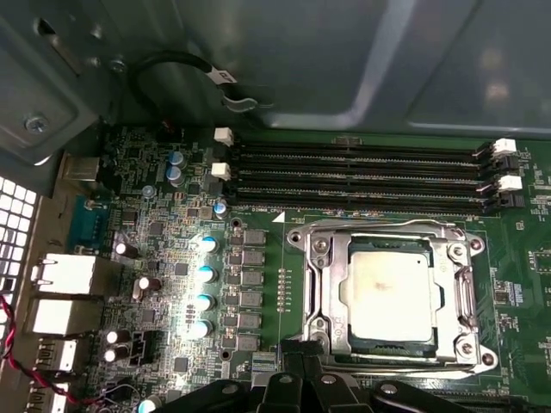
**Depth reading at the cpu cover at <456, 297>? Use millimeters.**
165 mm

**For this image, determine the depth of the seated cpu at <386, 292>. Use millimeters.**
165 mm

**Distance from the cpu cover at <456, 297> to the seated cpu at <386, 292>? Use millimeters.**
34 mm

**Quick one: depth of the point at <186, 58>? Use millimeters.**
144 mm

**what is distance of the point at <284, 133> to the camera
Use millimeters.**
196 mm

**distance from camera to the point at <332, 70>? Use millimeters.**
154 mm

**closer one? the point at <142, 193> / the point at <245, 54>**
the point at <245, 54>

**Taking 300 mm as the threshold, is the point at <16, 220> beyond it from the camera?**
no

